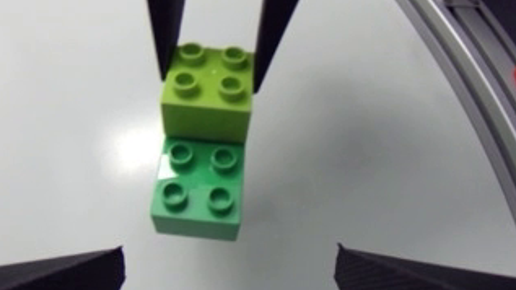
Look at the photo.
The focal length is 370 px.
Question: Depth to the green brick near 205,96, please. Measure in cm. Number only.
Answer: 12.5

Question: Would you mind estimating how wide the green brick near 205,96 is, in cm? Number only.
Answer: 3.1

